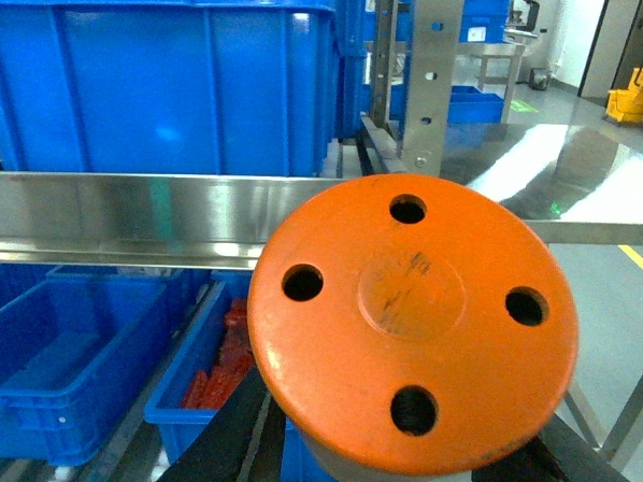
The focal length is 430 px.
Input: Distance of the orange cap @ (411, 322) from camera < 4 centimeters? Reply YES or NO.
Output: NO
Input: Find the depth of point (22, 167). [cm]
Output: 42.8
Input: which one closer to camera, point (185, 317) or point (393, 228)?
Output: point (393, 228)
Input: How much distance separates the camera from point (90, 332) in cm?
Output: 110.4
Input: What's the distance from my viewpoint to point (140, 88) in cm?
Output: 39.4
Input: Which of point (411, 471) and point (25, 95) is at the front, depth-wise?
Output: point (411, 471)
Input: distance the orange cap @ (411, 322) and point (25, 95)
[cm]
Output: 46.7
